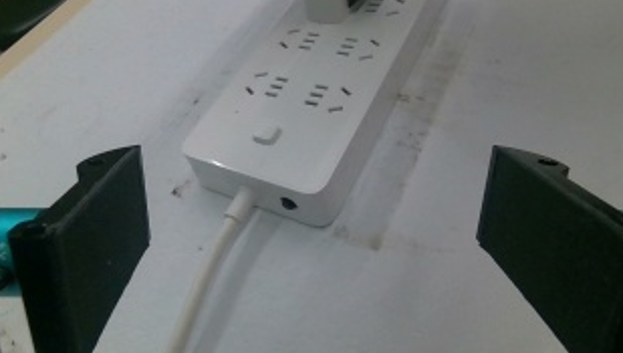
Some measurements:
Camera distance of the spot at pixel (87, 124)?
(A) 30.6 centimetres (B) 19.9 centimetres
A
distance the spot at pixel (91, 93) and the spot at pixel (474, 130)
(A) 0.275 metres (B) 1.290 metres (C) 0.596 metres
A
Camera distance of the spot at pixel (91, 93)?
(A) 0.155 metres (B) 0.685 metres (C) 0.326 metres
C
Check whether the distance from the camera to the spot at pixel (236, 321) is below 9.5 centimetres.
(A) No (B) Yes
A
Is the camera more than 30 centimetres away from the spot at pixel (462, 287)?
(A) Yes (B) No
B
